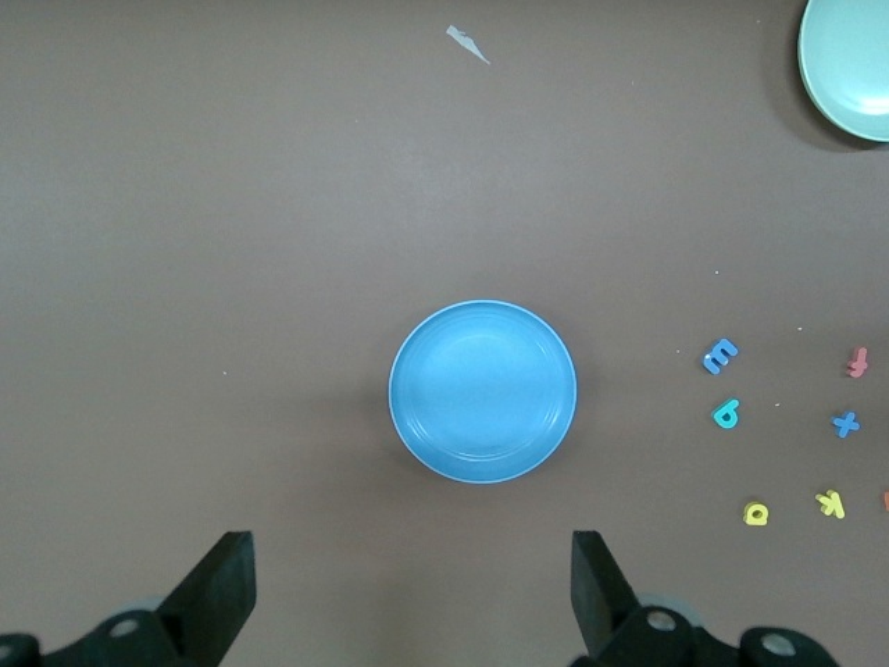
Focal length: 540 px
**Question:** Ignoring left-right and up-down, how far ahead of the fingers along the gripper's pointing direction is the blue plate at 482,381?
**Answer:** roughly 0.417 m

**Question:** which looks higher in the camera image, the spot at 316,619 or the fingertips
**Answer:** the fingertips

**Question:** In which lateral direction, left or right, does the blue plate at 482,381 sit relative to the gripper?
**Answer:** right

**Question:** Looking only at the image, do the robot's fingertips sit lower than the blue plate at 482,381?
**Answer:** yes

